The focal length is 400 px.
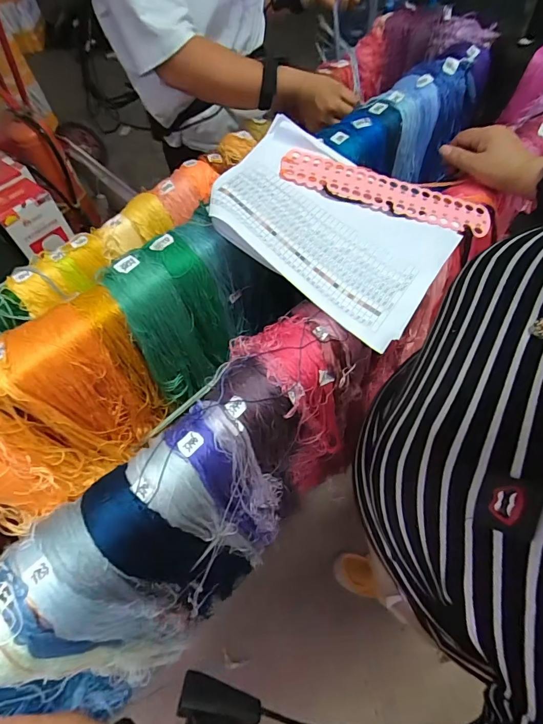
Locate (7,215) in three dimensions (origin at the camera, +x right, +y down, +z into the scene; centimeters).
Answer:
(-68.0, -37.8, 103.2)

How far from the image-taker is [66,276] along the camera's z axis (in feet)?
2.056

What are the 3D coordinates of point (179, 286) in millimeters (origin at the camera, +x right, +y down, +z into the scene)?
(-114, -93, 495)

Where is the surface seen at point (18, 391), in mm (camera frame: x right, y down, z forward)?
(-271, 32, 429)

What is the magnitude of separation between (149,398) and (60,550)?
0.790 ft

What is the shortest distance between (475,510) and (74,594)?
14.20 inches

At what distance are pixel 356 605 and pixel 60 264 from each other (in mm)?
1230

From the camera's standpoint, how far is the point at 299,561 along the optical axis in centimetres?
130.6

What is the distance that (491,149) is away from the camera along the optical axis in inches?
22.12

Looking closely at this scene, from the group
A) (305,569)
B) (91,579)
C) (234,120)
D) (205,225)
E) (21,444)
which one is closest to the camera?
(91,579)

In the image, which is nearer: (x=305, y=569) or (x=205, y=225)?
(x=205, y=225)

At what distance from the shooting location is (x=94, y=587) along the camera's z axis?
0.378 metres

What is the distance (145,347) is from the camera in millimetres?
511

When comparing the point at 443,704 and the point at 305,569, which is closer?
the point at 443,704

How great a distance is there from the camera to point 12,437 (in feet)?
1.448

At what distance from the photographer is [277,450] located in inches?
21.11

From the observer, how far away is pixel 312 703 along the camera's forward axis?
1.065 m

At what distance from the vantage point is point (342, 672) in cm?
111.4

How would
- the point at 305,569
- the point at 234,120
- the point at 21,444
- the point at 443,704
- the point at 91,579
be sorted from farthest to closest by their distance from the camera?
1. the point at 305,569
2. the point at 443,704
3. the point at 234,120
4. the point at 21,444
5. the point at 91,579

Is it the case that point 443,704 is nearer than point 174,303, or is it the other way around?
point 174,303

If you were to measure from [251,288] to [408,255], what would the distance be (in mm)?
219

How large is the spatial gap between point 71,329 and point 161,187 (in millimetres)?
358

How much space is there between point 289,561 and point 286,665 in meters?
0.270
